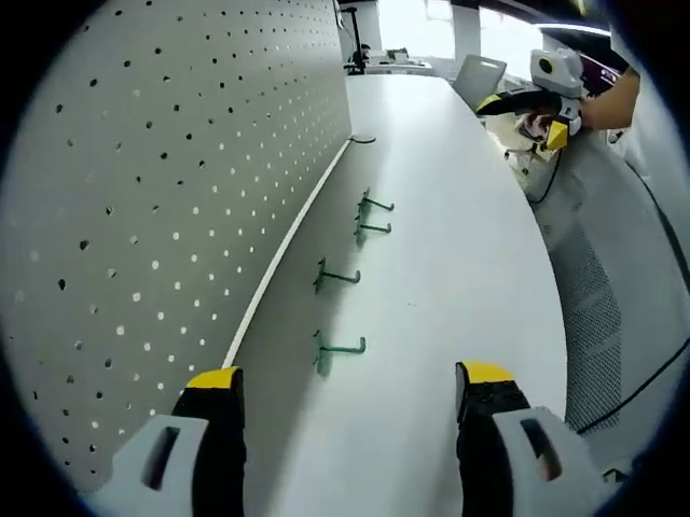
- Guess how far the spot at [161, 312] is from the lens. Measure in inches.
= 4.6
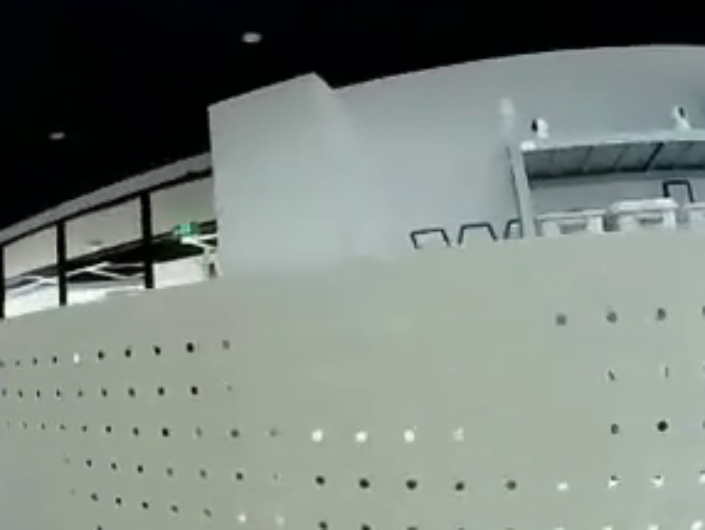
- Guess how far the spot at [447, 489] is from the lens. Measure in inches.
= 9.5
